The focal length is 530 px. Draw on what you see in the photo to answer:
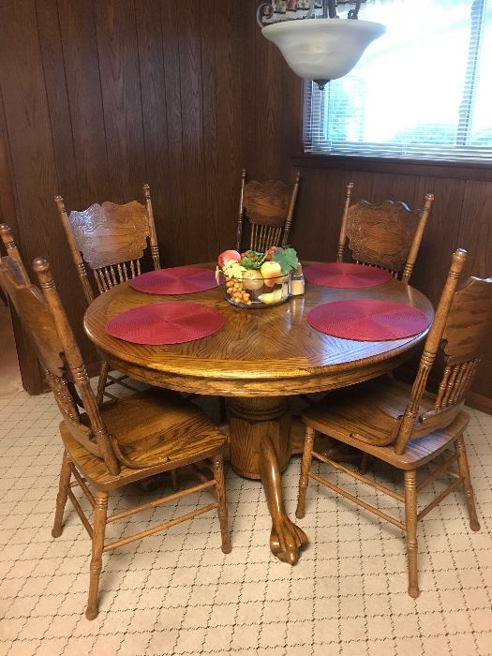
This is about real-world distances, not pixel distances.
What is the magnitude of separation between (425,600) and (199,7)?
307 centimetres

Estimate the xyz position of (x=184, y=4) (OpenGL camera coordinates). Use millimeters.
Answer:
(-340, 1779, -2938)

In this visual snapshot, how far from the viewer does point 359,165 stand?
111 inches

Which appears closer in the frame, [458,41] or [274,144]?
[458,41]

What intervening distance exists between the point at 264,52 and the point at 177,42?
1.68 ft

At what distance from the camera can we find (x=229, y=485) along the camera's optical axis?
7.06ft

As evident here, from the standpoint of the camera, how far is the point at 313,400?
2.55 meters

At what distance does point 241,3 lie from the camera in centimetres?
312

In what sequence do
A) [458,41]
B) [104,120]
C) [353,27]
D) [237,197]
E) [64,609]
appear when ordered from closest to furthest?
1. [353,27]
2. [64,609]
3. [458,41]
4. [104,120]
5. [237,197]

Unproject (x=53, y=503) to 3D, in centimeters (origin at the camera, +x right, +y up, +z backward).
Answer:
(-76, -69, -210)

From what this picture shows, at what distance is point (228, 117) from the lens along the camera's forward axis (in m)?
3.30

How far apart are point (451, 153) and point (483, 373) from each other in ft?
3.45

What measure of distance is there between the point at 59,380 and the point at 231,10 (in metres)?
2.62

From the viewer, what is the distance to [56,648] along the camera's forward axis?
4.97 ft

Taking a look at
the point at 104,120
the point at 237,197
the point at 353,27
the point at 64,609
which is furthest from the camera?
the point at 237,197

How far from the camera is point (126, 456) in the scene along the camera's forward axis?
1582 mm

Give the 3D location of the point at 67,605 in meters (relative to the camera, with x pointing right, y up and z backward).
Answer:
(-0.55, -0.86, -1.65)

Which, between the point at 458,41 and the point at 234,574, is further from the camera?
the point at 458,41

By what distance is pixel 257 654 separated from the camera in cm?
149

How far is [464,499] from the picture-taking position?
6.81 ft

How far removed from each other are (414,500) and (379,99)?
78.9 inches

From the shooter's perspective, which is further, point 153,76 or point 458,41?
point 153,76

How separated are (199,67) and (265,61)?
15.4 inches
